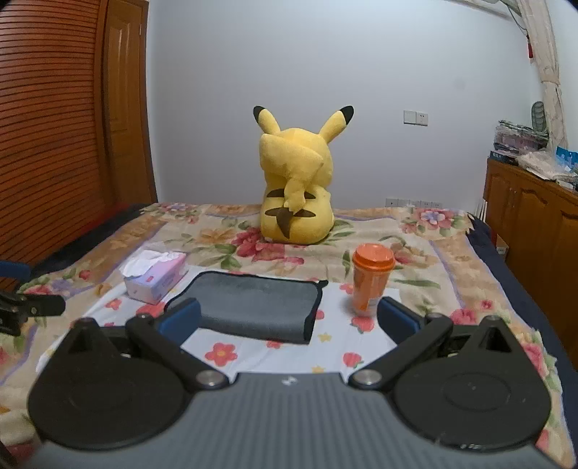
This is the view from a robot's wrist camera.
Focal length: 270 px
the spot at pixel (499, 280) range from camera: 60.0 cm.
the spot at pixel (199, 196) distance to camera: 198.7 cm.
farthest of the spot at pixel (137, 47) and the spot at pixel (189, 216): The spot at pixel (137, 47).
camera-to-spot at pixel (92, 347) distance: 6.5 cm.
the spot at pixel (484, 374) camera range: 4.7 cm.
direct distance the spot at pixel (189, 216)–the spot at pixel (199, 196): 99.7 cm.
